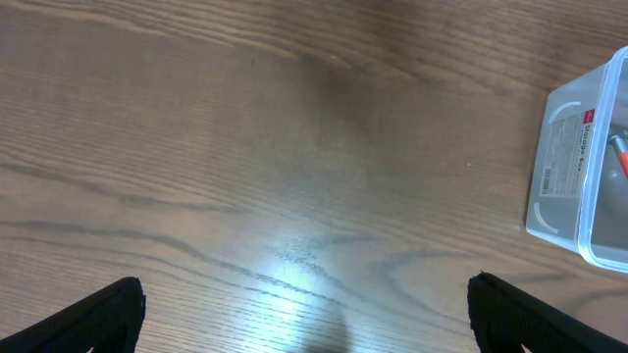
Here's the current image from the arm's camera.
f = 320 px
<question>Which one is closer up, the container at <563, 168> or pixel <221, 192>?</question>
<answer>The container at <563, 168>.</answer>
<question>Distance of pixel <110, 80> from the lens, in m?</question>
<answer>Approx. 0.373 metres.</answer>
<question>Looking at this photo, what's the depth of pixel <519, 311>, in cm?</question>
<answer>Approx. 7.2 centimetres.</answer>
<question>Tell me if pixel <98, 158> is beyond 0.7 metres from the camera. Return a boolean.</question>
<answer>False</answer>
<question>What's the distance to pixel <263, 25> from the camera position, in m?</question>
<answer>Approx. 0.369 metres.</answer>
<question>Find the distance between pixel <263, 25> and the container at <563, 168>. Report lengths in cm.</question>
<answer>Approx. 34.1 centimetres.</answer>
